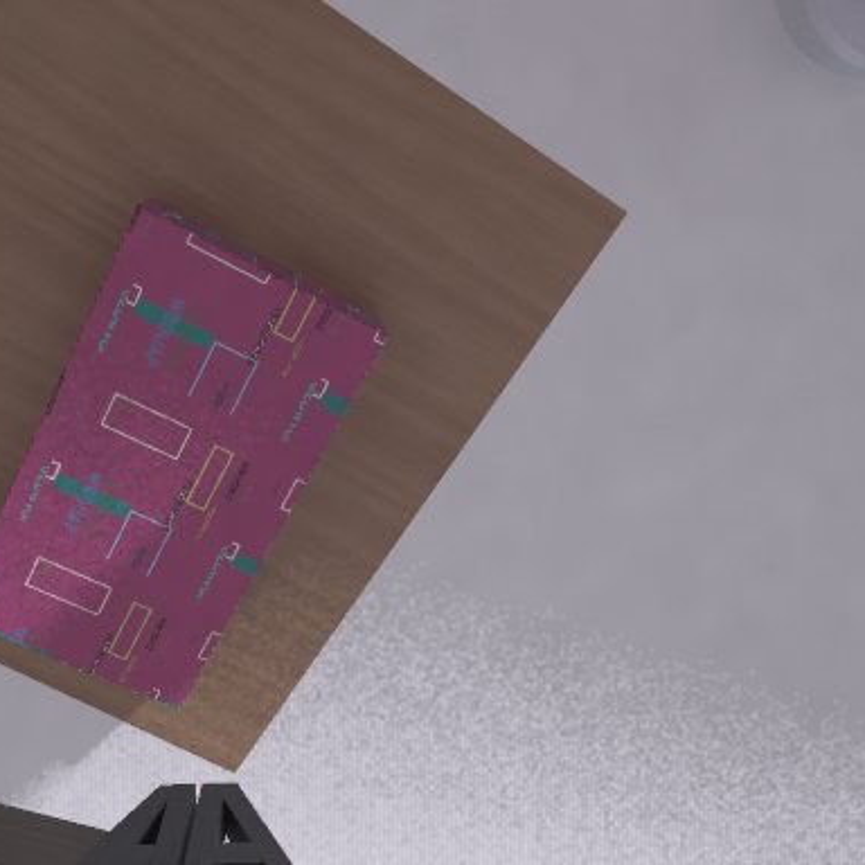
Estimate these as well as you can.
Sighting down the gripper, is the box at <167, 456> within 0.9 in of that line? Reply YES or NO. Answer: NO.
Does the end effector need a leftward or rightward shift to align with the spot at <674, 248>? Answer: Right.
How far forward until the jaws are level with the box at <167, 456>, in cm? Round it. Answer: About 20 cm.
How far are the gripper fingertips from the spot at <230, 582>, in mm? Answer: About 217 mm.
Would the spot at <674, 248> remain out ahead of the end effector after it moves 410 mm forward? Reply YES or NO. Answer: NO.
